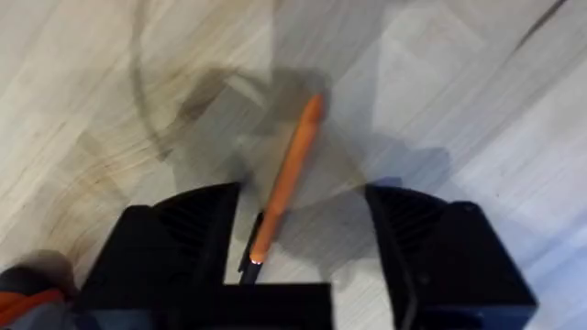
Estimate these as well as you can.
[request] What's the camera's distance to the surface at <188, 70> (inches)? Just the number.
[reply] 7.3
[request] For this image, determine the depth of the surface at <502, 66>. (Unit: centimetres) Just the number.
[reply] 18.3
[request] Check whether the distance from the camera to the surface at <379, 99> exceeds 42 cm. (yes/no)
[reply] no
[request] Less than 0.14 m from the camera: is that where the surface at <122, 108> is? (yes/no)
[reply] no
